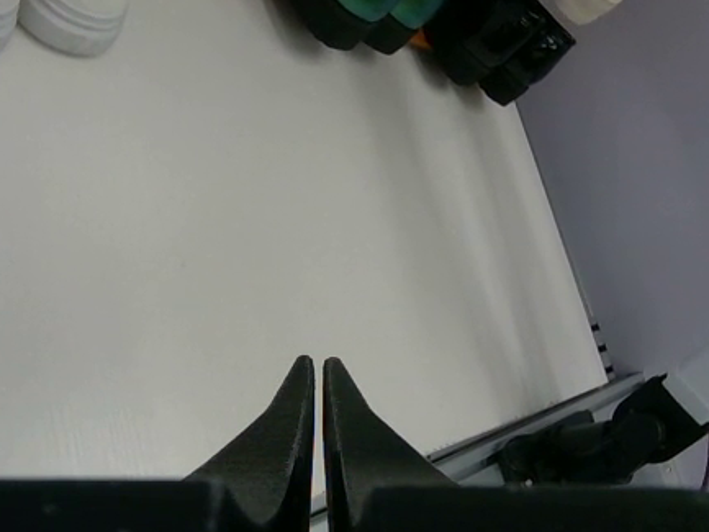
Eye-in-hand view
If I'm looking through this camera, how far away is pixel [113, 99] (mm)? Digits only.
418
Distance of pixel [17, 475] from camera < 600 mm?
Yes.
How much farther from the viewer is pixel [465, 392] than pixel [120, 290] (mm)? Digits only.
218
